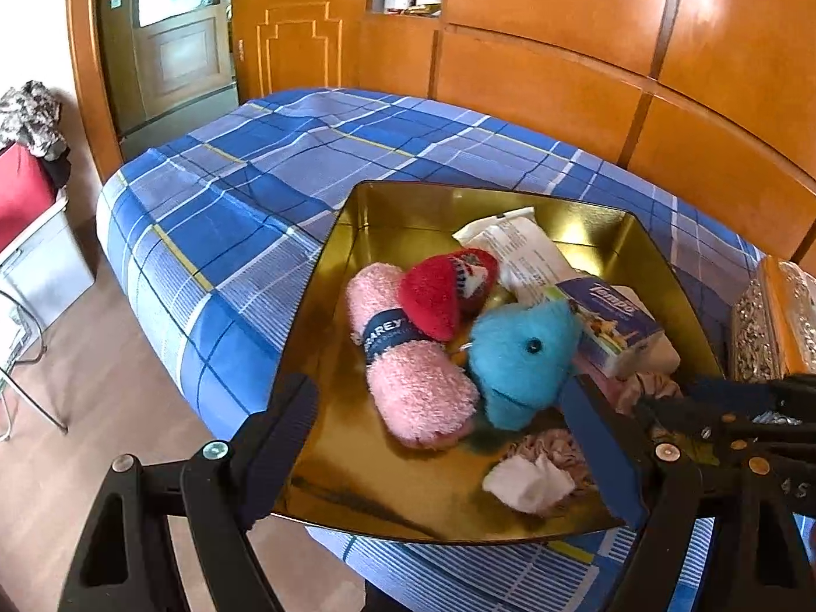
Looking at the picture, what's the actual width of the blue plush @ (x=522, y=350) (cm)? Approx. 5.9 centimeters
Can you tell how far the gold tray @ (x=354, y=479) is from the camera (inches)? Approx. 7.0 inches
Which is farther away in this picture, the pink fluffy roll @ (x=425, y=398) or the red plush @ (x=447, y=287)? The red plush
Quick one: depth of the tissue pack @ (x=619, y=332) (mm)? Approx. 196 millimeters
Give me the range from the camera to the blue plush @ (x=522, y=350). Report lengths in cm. Approx. 19.2 centimeters
